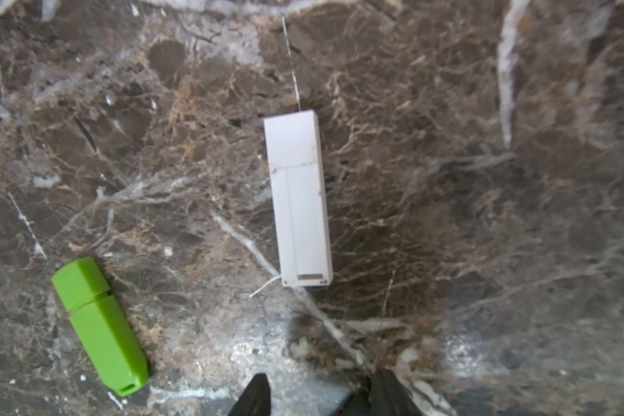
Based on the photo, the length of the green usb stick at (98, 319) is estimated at 0.06 m.
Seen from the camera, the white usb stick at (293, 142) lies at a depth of 0.09 m.
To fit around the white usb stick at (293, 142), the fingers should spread 0.02 m.
